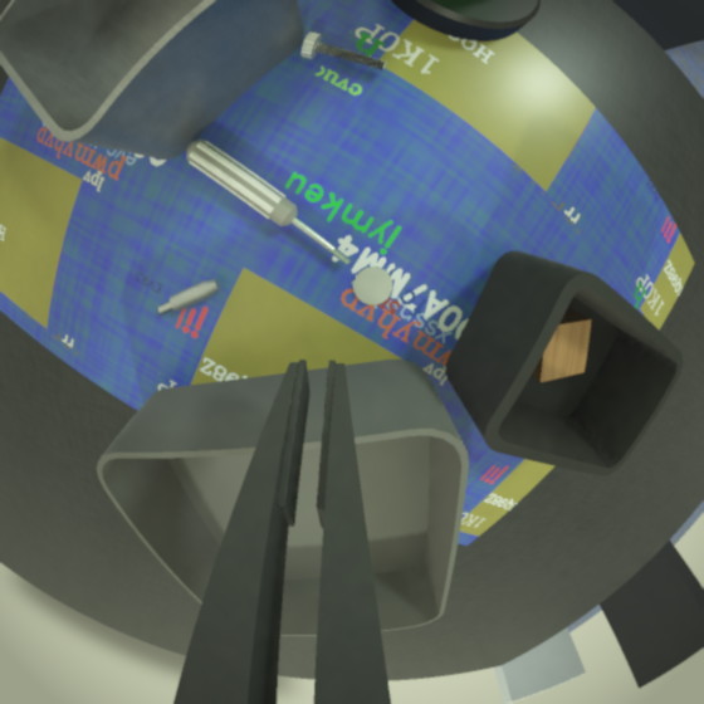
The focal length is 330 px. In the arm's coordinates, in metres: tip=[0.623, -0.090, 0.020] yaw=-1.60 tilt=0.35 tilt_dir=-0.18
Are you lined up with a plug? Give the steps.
Plug: at (190, 296)
Going straight down, the gripper lands at: (326, 304)
Offset right in the image ≈ -0.070 m
Offset up in the image ≈ 0.009 m
Image right, in the arm's axes = (cos(yaw), sin(yaw)) = (cos(-1.60), sin(-1.60)) = (-0.029, -1.000)
Image up, in the arm's axes = (-sin(yaw), cos(yaw)) = (1.000, -0.029)
Move = offset right * image right + offset up * image up = -0.070 * (-0.029, -1.000) + 0.009 * (1.000, -0.029) = (0.011, 0.070) m
Goal = tip + move = (0.623, -0.090) + (0.011, 0.070) = (0.634, -0.020) m
Length of the move = sqrt(0.011^2 + 0.070^2) = 0.071 m
Lined up (within 0.02 m)? 0.071 >= 0.02, so no
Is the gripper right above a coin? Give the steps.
Coin: at (372, 286)
Going straight down, the gripper lands at: (326, 304)
Offset right in the image ≈ 0.024 m
Offset up in the image ≈ 0.011 m
Image right, in the arm's axes = (cos(yaw), sin(yaw)) = (cos(-1.60), sin(-1.60)) = (-0.029, -1.000)
Image up, in the arm's axes = (-sin(yaw), cos(yaw)) = (1.000, -0.029)
Move = offset right * image right + offset up * image up = 0.024 * (-0.029, -1.000) + 0.011 * (1.000, -0.029) = (0.010, -0.024) m
Goal = tip + move = (0.623, -0.090) + (0.010, -0.024) = (0.633, -0.114) m
Length of the move = sqrt(0.010^2 + (-0.024)^2) = 0.026 m
Lined up (within 0.02 m)? 0.026 >= 0.02, so no
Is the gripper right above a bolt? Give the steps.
Bolt: at (316, 48)
Going straight down, the gripper lands at: (326, 304)
Offset right in the image ≈ -0.007 m
Offset up in the image ≈ 0.133 m
Image right, in the arm's axes = (cos(yaw), sin(yaw)) = (cos(-1.60), sin(-1.60)) = (-0.029, -1.000)
Image up, in the arm's axes = (-sin(yaw), cos(yaw)) = (1.000, -0.029)
Move = offset right * image right + offset up * image up = -0.007 * (-0.029, -1.000) + 0.133 * (1.000, -0.029) = (0.133, 0.003) m
Goal = tip + move = (0.623, -0.090) + (0.133, 0.003) = (0.756, -0.087) m
Length of the move = sqrt(0.133^2 + 0.003^2) = 0.133 m
Lined up (within 0.02 m)? 0.133 >= 0.02, so no
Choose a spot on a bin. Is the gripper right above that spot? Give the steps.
Bin: at (391, 479)
Going straight down, the gripper lands at: (326, 304)
Offset right in the image ≈ 0.044 m
Offset up in the image ≈ -0.122 m
Image right, in the arm's axes = (cos(yaw), sin(yaw)) = (cos(-1.60), sin(-1.60)) = (-0.029, -1.000)
Image up, in the arm's axes = (-sin(yaw), cos(yaw)) = (1.000, -0.029)
Move = offset right * image right + offset up * image up = 0.044 * (-0.029, -1.000) + (-0.122) * (1.000, -0.029) = (-0.123, -0.040) m
Goal = tip + move = (0.623, -0.090) + (-0.123, -0.040) = (0.500, -0.130) m
Length of the move = sqrt((-0.123)^2 + (-0.040)^2) = 0.129 m
Lined up (within 0.02 m)? 0.129 >= 0.02, so no
